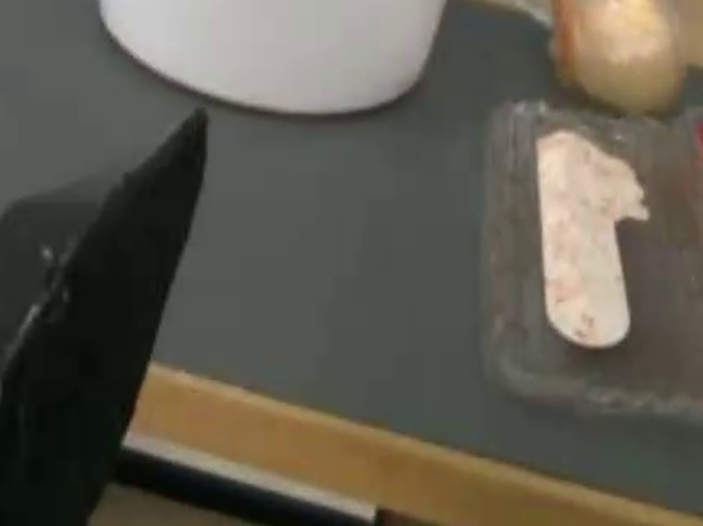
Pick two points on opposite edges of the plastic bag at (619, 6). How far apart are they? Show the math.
Physical size ≈ 7.8 cm
Edges: (553, 5), (673, 8)
Apparent size = √((673 - 553)² + (8 - 5)²) = 120 px
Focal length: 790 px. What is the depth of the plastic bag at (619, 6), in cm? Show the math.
Distance = focal length × physical size / apparent size = 790 × 7.8 / 120 = 51.4 cm
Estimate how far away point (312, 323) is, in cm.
29.4
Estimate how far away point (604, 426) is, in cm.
29.1
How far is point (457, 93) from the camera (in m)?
0.474
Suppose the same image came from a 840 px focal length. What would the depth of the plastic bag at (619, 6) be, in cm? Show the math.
Distance = focal length × physical size / apparent size = 840 × 7.8 / 120 = 54.6 cm
